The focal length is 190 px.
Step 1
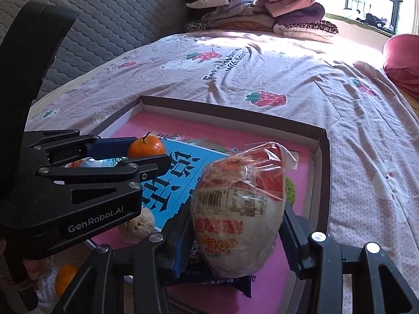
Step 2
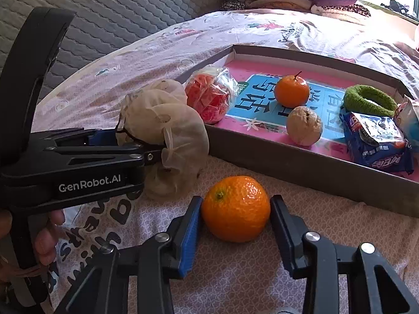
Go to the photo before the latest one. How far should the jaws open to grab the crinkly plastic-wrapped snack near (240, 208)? 46 mm
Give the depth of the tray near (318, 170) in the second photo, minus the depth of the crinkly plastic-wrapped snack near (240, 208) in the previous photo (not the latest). 39 mm
